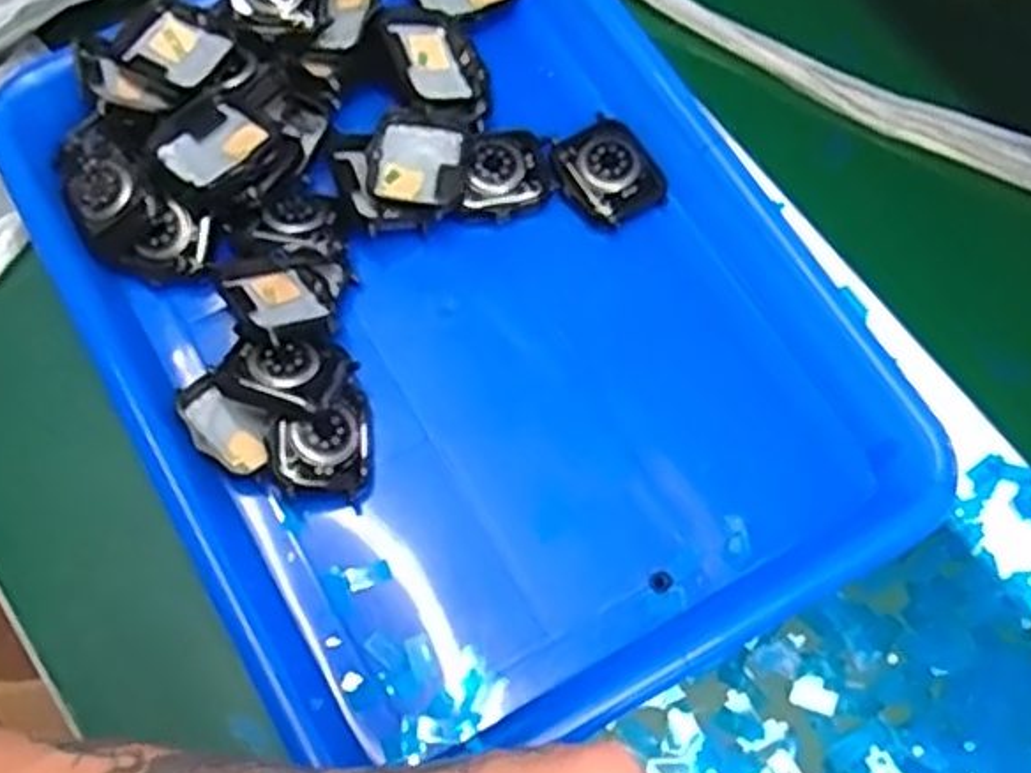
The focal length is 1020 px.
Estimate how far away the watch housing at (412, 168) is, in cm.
40.4
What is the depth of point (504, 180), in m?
0.405
